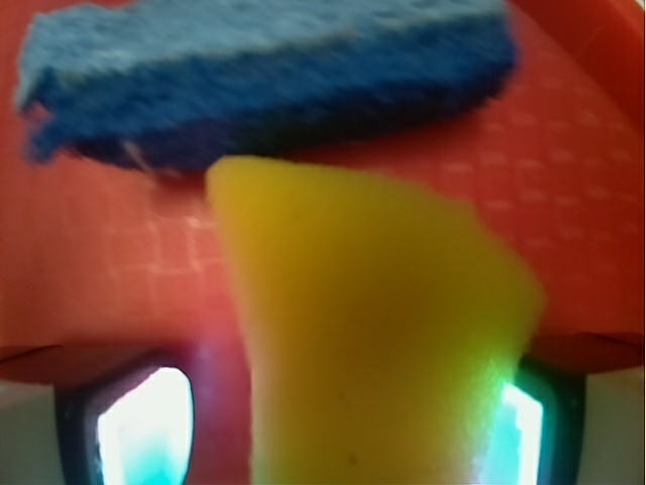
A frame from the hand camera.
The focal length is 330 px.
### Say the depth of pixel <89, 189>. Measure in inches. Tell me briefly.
In this image, the depth of pixel <89, 189> is roughly 2.5 in.

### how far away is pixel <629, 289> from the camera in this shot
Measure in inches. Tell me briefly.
Pixel <629, 289> lies at roughly 2.5 in from the camera.

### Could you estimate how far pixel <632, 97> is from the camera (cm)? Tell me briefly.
The range from the camera to pixel <632, 97> is 6.1 cm.

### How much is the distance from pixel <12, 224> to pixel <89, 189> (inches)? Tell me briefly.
Pixel <12, 224> and pixel <89, 189> are 0.7 in apart.

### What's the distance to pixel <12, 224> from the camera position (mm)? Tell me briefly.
The depth of pixel <12, 224> is 62 mm.

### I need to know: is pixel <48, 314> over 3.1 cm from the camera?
Yes.

